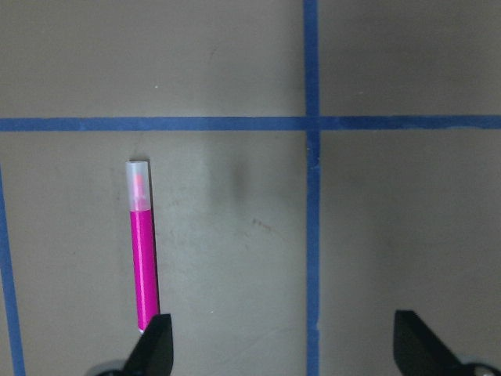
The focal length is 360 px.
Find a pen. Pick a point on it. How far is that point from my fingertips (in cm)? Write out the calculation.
Where the fingertips would meet: at (280, 319), depth ≈ 16.0 cm
Pen: at (138, 175), depth ≈ 26.6 cm
Forward = object depth - fingertip depth = 26.6 - 16.0 = 10.6 cm
Right of the fingertips ≈ -9.6 cm
Down from the fingertips ≈ -6.7 cm
Straight-line distance = √(forward² + right² + down²) = √(10.6² + (-9.6)² + (-6.7)²) = 15.8 cm
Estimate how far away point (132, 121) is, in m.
0.266
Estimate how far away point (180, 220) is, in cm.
27.7
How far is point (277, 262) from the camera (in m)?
0.278
